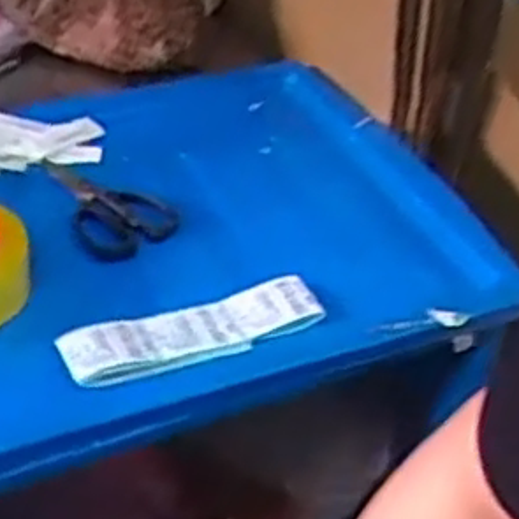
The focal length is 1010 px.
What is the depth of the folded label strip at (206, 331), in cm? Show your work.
Opposite edges: (64, 364), (318, 299)
True size ≈ 20.3 cm
Size in the image = √((318 - 64)² + (364 - 299)²) = 262 px
Distance = focal length × true size / size in the image = 1010 × 20.3 / 262 = 78.3 cm
